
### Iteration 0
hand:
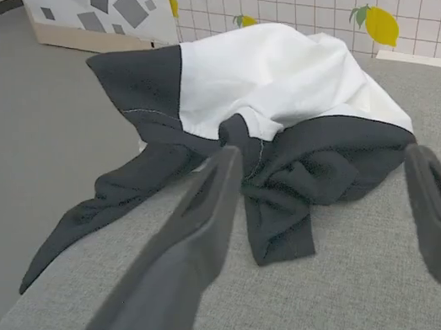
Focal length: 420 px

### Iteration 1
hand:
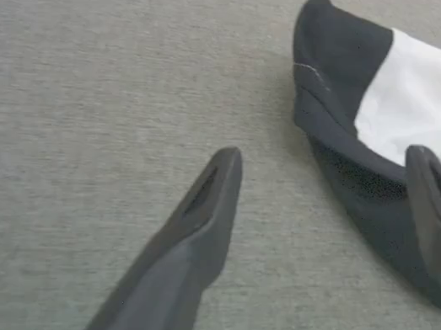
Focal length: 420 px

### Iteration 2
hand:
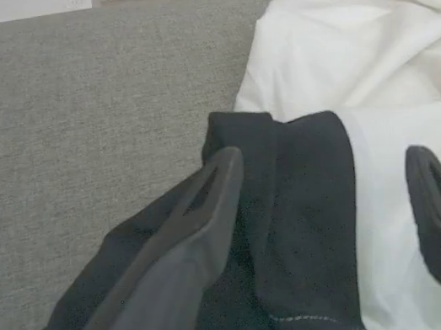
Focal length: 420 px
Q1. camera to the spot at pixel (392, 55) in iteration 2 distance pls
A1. About 0.212 m

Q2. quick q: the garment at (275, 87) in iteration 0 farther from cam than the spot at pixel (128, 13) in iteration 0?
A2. No

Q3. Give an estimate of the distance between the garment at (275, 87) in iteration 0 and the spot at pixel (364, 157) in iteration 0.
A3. About 0.081 m

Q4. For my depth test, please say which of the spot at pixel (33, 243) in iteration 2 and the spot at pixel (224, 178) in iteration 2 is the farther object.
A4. The spot at pixel (33, 243) in iteration 2

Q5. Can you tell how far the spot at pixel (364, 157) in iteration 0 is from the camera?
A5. About 0.279 m

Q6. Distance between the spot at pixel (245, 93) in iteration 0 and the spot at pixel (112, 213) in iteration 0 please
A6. About 0.133 m

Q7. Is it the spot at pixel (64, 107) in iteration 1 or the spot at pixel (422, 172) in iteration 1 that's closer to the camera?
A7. The spot at pixel (422, 172) in iteration 1

